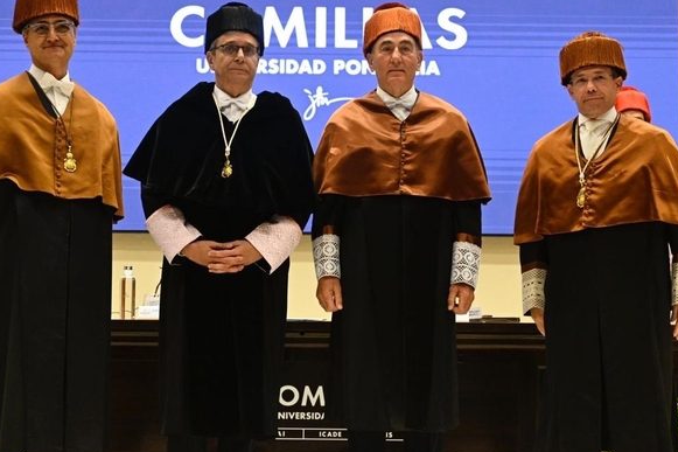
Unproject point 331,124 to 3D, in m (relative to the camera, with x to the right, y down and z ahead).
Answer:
(-0.02, -0.35, 3.99)

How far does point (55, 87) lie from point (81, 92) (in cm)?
12

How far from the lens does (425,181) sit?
387cm

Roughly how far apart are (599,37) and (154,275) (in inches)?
172

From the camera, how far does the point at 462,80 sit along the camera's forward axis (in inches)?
297

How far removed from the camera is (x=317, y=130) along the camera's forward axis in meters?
7.49

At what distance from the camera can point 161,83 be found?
748 cm

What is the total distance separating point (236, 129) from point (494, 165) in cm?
391

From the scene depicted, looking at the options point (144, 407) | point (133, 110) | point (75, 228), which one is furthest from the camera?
point (133, 110)

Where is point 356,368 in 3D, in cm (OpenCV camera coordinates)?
(6, 46, 377)

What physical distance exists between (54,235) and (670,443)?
201 centimetres

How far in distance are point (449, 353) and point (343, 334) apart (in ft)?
1.15

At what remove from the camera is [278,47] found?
24.5 ft

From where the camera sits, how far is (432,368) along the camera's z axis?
3.79 meters

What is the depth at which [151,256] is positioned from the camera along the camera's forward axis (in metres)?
7.56

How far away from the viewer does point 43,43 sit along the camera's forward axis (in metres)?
3.68

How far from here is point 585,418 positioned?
370 centimetres

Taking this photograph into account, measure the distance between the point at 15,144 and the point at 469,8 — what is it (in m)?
4.60

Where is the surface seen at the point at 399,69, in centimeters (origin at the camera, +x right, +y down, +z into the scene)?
(21, -53, 399)

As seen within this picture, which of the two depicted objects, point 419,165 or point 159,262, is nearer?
point 419,165

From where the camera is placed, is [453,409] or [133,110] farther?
[133,110]

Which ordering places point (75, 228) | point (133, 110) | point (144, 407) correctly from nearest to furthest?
1. point (75, 228)
2. point (144, 407)
3. point (133, 110)

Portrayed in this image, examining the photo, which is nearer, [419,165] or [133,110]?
[419,165]
